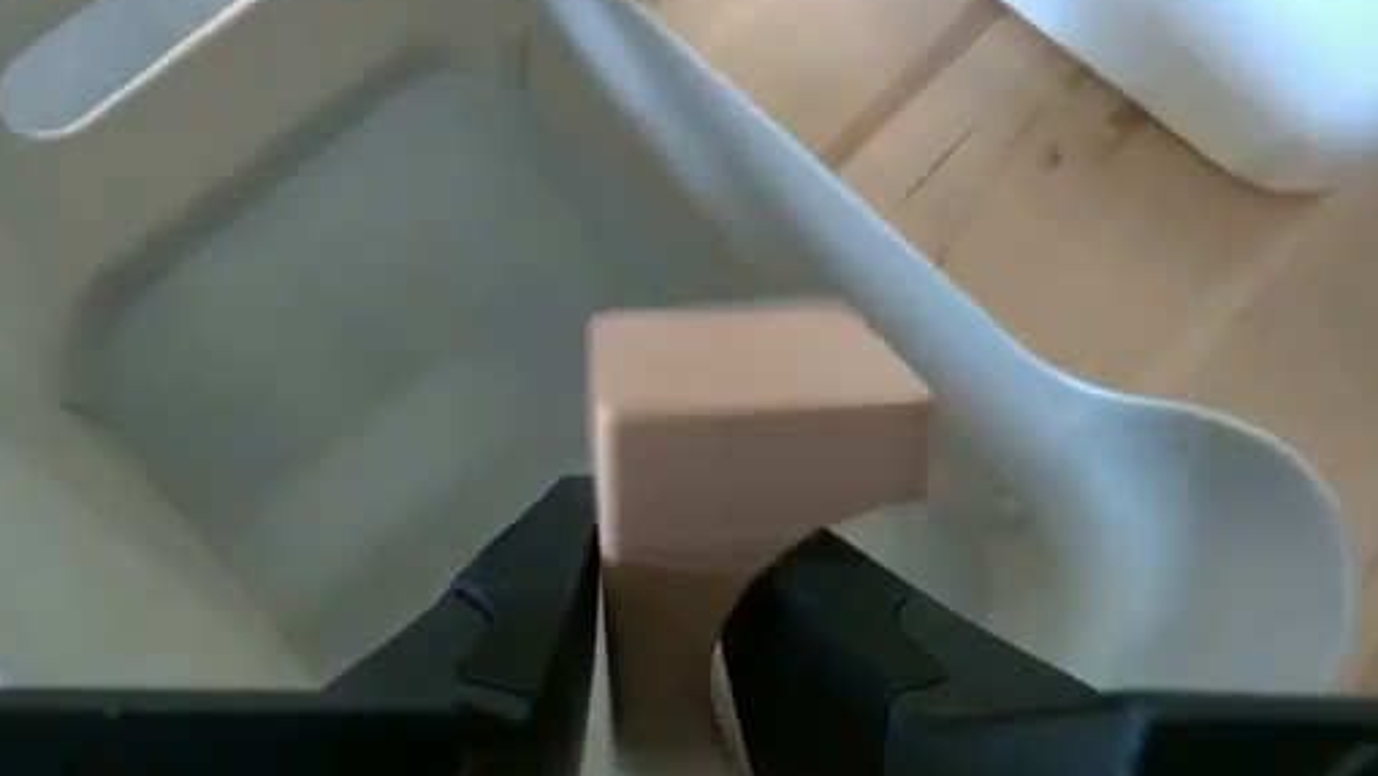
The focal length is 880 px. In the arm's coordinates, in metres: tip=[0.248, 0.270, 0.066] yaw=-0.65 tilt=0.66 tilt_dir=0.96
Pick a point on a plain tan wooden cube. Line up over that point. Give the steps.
Plain tan wooden cube: pixel (752, 427)
Spot straight below the gripper: (667, 522)
Error right in the picture ≈ 0.006 m
Error up in the picture ≈ 0.003 m
Picture right, in the arm's axes = (cos(yaw), sin(yaw)) = (cos(-0.65), sin(-0.65)) = (0.796, -0.605)
Picture up, in the arm's axes = (-sin(yaw), cos(yaw)) = (0.605, 0.796)
Move = error right * picture right + error up * picture up = 0.006 * (0.796, -0.605) + 0.003 * (0.605, 0.796) = (0.007, -0.001) m
Goal = tip + move = (0.248, 0.270) + (0.007, -0.001) = (0.255, 0.269) m
Length of the move = sqrt(0.007^2 + (-0.001)^2) = 0.007 m
Already lined up (within 0.02 m)? 0.007 < 0.02, so yes
